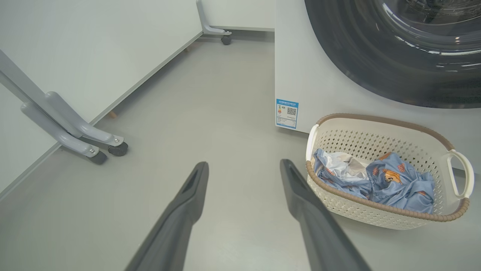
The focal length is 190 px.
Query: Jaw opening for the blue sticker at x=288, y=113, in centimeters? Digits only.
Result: 6.6
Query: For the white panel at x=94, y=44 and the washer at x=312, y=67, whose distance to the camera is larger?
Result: white panel
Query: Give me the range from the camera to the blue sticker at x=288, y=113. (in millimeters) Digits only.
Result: 568
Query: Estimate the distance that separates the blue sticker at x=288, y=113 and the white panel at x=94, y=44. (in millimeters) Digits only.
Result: 735
